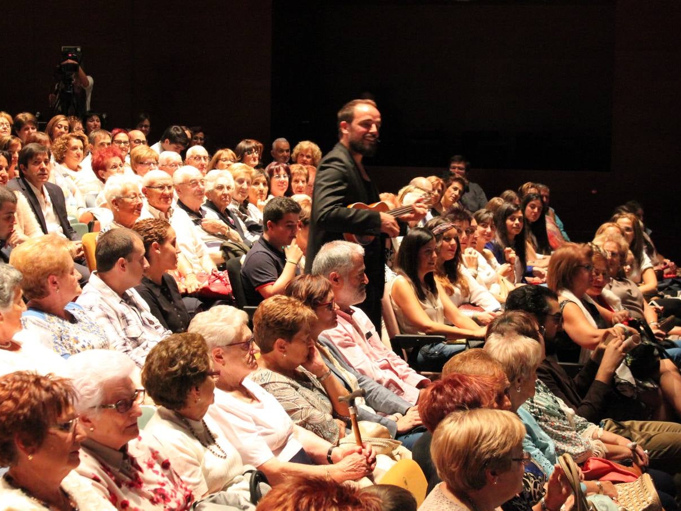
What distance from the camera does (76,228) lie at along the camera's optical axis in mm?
5469

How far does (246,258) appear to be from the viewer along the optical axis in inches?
174

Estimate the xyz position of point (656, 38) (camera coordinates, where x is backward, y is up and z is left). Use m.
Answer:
(-10.20, 2.42, -3.52)

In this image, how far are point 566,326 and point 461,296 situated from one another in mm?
767

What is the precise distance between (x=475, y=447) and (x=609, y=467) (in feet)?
4.73

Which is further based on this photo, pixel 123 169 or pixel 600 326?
pixel 123 169

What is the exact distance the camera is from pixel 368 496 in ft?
4.86

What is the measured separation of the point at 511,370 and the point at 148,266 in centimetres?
165

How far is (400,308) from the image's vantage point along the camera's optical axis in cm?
439

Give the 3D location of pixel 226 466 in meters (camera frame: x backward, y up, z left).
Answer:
(-2.39, -0.55, 0.30)

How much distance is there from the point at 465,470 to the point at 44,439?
896 mm

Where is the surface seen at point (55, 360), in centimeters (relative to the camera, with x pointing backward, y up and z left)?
(-267, -31, 83)

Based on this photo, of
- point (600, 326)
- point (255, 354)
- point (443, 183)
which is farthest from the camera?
point (443, 183)

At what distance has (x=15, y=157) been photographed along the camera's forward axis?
246 inches

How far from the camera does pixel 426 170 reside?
34.8 feet

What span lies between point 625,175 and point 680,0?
1.99 meters

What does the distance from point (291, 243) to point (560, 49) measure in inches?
321

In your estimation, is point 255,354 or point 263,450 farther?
point 255,354

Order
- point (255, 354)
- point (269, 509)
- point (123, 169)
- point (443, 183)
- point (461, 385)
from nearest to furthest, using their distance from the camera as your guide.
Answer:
point (269, 509)
point (461, 385)
point (255, 354)
point (123, 169)
point (443, 183)

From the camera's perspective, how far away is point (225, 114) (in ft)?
37.4

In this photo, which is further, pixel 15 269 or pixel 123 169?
pixel 123 169

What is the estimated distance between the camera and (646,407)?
408 cm

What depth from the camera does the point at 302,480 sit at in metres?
1.48
